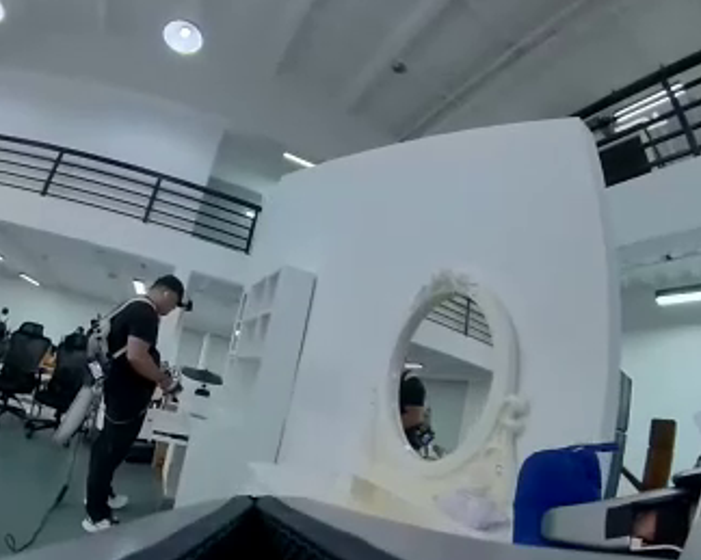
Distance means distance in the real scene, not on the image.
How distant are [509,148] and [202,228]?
3.776m

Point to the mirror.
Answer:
(446, 366)

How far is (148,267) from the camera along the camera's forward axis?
3646 mm

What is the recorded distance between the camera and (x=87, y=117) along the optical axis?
3.455 m

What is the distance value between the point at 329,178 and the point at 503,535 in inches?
97.74

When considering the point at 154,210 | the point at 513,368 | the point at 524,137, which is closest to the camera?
the point at 513,368

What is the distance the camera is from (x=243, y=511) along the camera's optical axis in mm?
81

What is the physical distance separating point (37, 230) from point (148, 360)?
3.060 meters

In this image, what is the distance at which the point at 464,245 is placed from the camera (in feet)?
4.004

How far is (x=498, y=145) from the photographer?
1223mm

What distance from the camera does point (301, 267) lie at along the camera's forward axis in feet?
8.226

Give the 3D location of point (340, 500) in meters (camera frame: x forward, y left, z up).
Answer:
(0.902, -0.004, -0.688)

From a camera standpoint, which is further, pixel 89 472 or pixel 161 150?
pixel 161 150

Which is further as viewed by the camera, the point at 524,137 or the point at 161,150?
the point at 161,150

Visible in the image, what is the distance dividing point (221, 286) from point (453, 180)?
3397mm

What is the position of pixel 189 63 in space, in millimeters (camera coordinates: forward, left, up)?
(3915, 2017, 3155)

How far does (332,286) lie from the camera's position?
1.986 m

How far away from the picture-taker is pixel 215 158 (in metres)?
4.558
